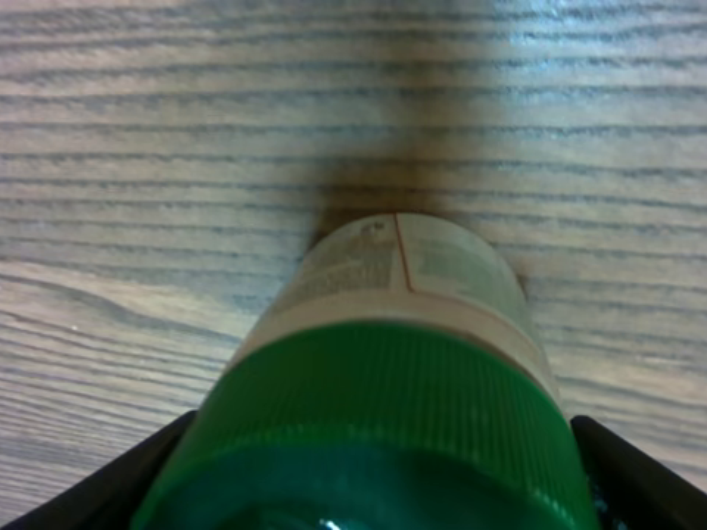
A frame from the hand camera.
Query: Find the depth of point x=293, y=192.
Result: 0.131 m
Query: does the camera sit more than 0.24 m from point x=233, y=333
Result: no
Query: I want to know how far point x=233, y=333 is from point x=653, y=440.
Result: 0.135 m
